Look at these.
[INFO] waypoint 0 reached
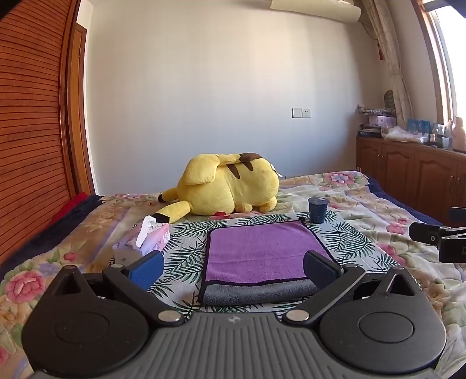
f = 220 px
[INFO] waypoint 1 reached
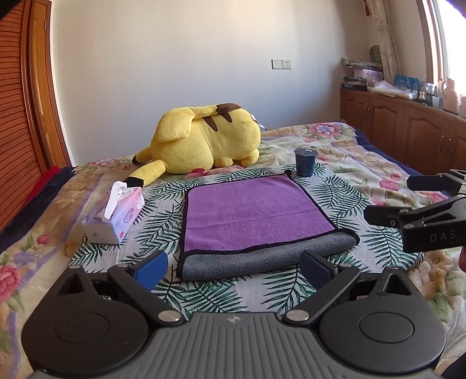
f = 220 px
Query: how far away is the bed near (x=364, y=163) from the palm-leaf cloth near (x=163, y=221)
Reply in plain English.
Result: Taking depth into account, the palm-leaf cloth near (x=163, y=221) and the bed near (x=364, y=163) are 0.701 m apart.
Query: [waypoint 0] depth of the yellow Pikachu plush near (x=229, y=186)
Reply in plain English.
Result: Seen from the camera, the yellow Pikachu plush near (x=229, y=186) lies at a depth of 0.786 m.
